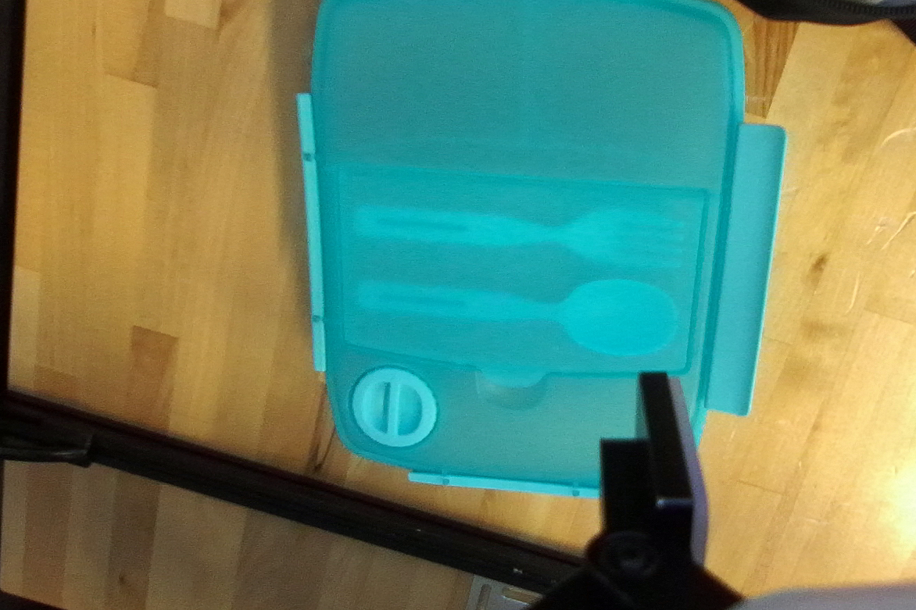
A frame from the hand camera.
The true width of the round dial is 0.042 m.
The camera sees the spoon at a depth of 0.370 m.
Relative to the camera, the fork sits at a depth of 0.361 m.
